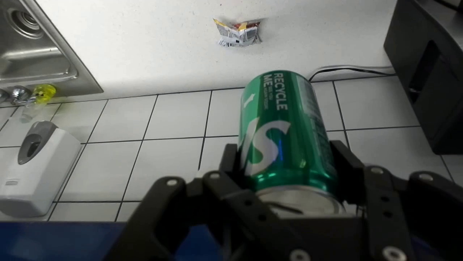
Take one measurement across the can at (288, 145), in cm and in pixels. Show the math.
Physical size ≈ 5.1 cm
Endpoints: (240, 156), (327, 137)
Size in the image = sqrt((327 - 240)^2 + (156 - 137)^2) = 89 px
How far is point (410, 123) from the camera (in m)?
0.716
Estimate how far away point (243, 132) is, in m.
0.163
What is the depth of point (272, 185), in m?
0.125
